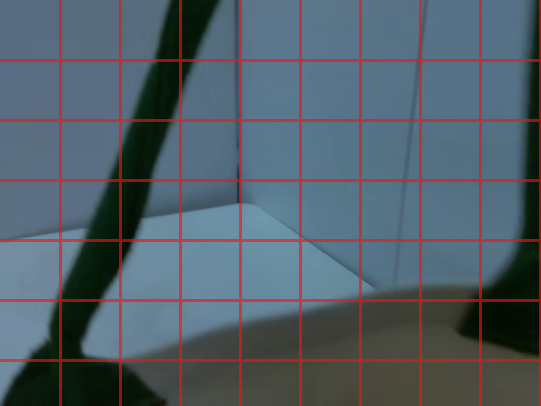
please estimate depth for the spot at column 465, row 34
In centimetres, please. About 41.4 cm from the camera.
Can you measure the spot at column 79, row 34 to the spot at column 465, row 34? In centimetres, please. I'd say 47.7 cm.
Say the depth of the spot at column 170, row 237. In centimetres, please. About 70.5 cm from the camera.
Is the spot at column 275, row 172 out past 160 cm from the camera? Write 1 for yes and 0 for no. 0
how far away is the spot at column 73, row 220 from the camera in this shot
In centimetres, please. It's 72.7 cm away.
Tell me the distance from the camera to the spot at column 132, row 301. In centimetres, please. 53.6 cm, roughly.
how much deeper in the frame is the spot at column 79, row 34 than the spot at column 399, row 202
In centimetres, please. Looks like 14.3 cm.
